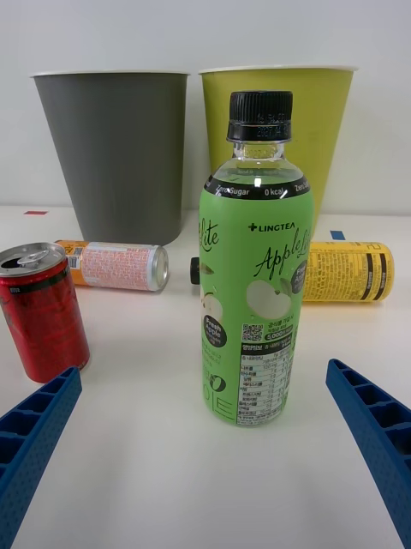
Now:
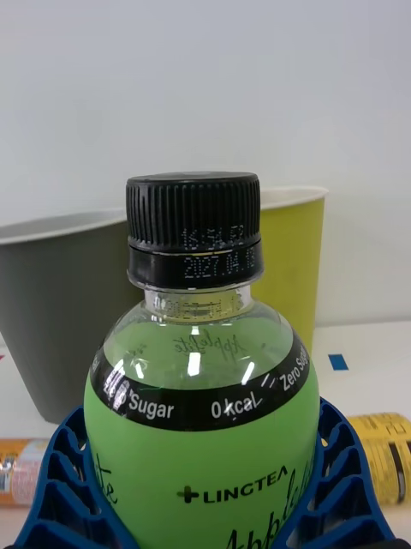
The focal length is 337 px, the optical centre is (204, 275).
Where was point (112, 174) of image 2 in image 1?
[161, 41]
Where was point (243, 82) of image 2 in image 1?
out of view
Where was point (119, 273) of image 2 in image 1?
[167, 121]
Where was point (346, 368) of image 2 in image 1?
[343, 239]
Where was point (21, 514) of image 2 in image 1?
[86, 290]
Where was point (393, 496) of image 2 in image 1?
[362, 288]
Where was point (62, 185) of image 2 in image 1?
[114, 48]
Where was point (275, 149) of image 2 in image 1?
[315, 30]
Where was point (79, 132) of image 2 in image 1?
out of view
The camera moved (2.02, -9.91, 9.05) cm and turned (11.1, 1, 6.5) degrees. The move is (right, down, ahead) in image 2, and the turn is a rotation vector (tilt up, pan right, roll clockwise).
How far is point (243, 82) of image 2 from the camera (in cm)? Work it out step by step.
In image 1: out of view, so can't triangulate
Depth: about 41.9 cm
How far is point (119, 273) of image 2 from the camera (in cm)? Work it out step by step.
In image 1: (167, 121)
Lens distortion: small
Without the rotation = (167, 121) rotated by (-11.1, -1, -6.5) degrees = (151, 199)
Parallax in y = 199 - 273 = -74 px
Pixels from centre = 199 - 275 = -76 px
Depth = (focal length * move down - pixels from centre * move ahead) / parallax = (337 * (-9.91) - (-76) * 9.05) / (-74) = (-3339.67 - (-687.8)) / (-74) = -2651.87 / (-74) = 35.8 cm
